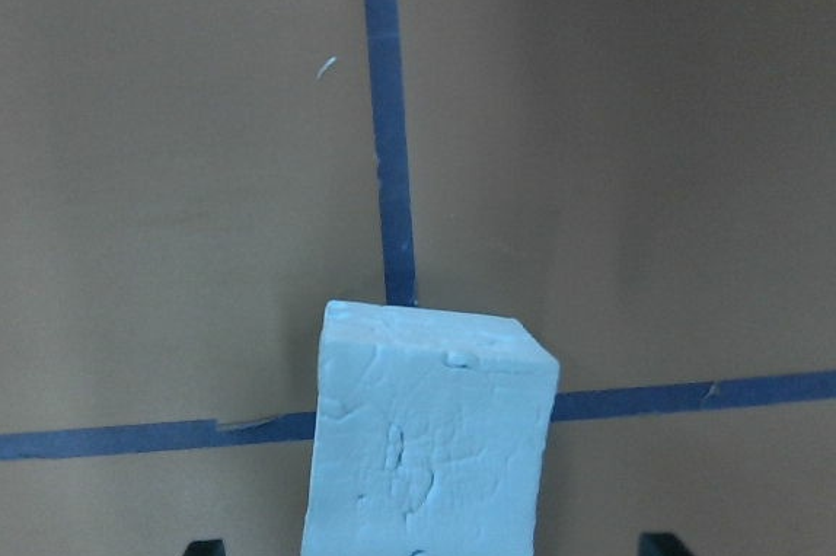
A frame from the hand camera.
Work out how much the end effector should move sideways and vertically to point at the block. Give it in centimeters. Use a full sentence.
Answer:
Lining up the fingers on the block means moving them 0.2 centimeters right and 3.3 centimeters up.
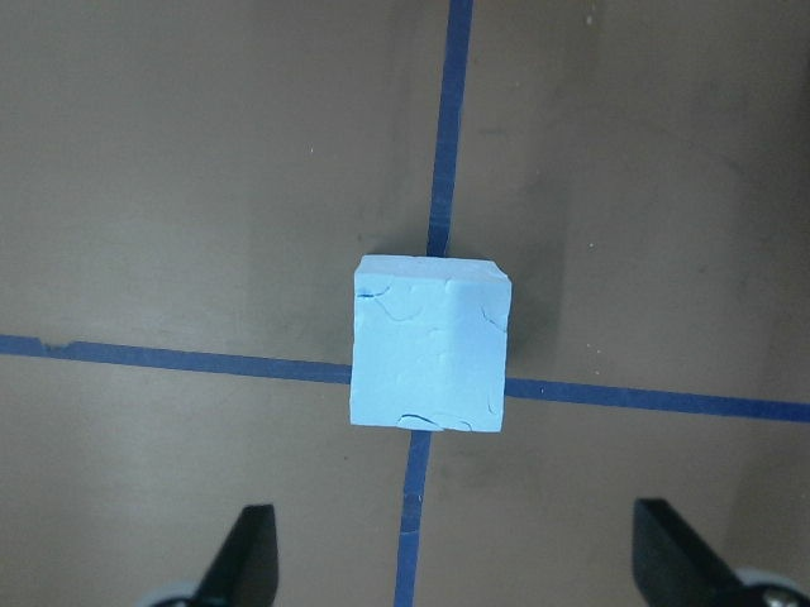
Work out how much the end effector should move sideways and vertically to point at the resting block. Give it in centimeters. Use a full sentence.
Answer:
Lining up the fingers on the resting block means moving them 0.2 centimeters left and 4.5 centimeters up.
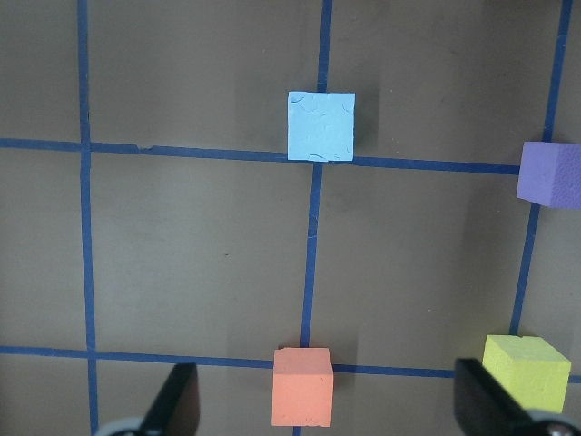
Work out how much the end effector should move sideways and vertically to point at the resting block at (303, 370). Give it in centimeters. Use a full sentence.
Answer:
Lining up the fingers on the resting block at (303, 370) means moving them 0.1 centimeters left and 12.8 centimeters down.
